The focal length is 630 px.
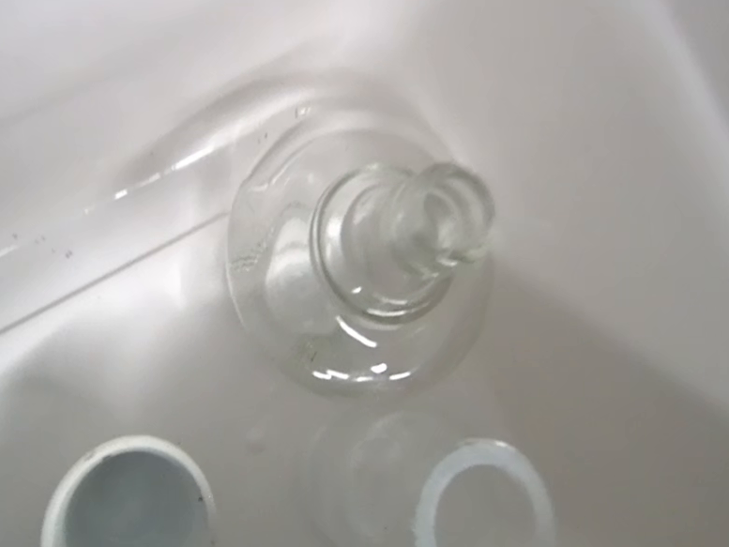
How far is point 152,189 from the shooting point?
201 millimetres

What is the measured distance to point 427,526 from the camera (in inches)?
5.63

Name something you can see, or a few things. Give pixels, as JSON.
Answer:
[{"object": "clear glass flask", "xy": [358, 281]}, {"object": "round white dish", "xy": [129, 530]}, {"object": "clear beaker", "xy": [485, 521]}]

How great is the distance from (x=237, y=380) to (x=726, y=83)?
0.148 m

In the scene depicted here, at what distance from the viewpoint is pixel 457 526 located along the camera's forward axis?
0.148 metres

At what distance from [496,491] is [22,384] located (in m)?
0.138

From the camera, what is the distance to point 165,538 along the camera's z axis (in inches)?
6.34

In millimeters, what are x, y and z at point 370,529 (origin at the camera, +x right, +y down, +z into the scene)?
(0, 82, 221)

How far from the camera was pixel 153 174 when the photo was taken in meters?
0.202

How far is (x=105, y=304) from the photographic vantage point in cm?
19.2

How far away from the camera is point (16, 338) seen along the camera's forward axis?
180mm

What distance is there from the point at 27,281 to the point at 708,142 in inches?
7.06

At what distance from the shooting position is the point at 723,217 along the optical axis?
0.144 meters

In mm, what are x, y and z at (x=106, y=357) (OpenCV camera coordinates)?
(-83, 25, 190)
